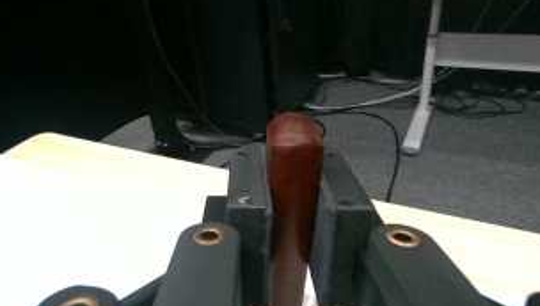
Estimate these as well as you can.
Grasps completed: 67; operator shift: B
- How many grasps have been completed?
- 67 grasps have been completed.
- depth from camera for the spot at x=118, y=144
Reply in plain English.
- From the lens, the spot at x=118, y=144 is about 1.50 meters away.
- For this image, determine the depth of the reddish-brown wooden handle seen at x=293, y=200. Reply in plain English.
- Looking through the camera, the reddish-brown wooden handle seen at x=293, y=200 is about 0.09 meters away.
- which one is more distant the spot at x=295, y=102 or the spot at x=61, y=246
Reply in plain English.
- Depth comparison of the spot at x=295, y=102 and the spot at x=61, y=246: the farther is the spot at x=295, y=102.
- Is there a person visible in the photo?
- No, nobody is visible.
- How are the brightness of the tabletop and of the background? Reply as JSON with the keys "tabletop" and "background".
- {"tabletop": "very bright, washed out to white", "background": "dim and dark"}
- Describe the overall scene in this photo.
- A dark gripper with two jaws is holding a reddish-brown object with a rounded end above a table with a pale wood-coloured edge. Behind the table is a grey carpeted floor with loose cables, a light-coloured metal stand or table leg, and dark furniture or equipment.
